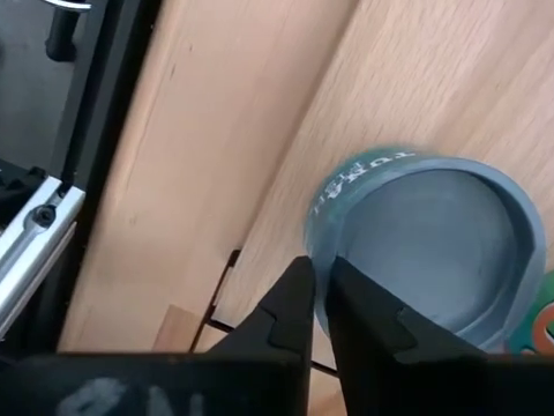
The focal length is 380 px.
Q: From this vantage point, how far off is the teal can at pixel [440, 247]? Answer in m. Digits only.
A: 0.110
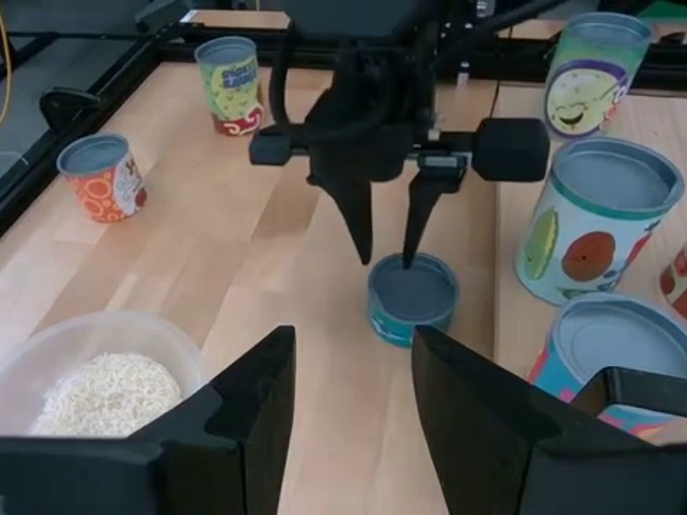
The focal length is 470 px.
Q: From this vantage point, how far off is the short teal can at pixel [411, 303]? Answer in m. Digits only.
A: 0.332
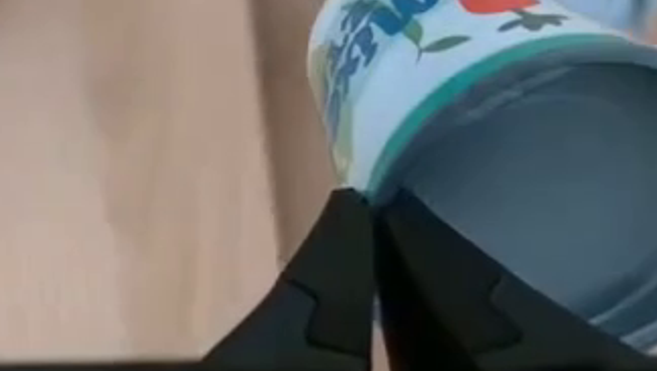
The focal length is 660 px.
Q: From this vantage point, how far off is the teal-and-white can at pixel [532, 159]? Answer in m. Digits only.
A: 0.111
